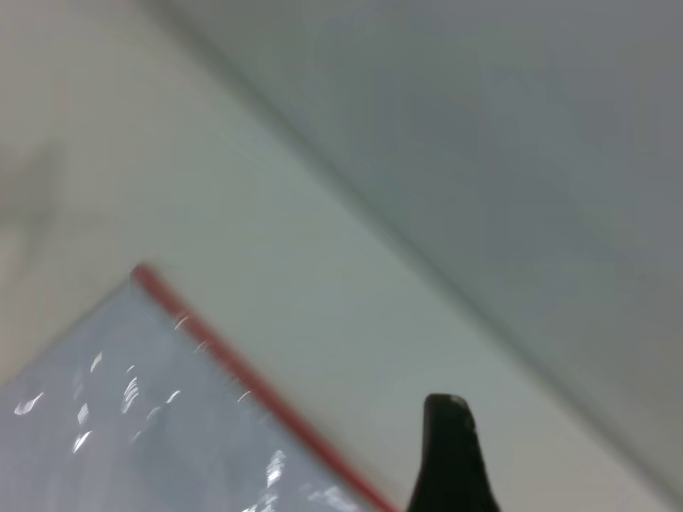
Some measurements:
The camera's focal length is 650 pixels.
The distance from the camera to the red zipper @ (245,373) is 591 mm.
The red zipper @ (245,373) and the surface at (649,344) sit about 338 mm from each other.
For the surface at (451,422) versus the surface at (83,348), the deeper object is the surface at (83,348).
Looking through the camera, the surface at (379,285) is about 647 mm away.
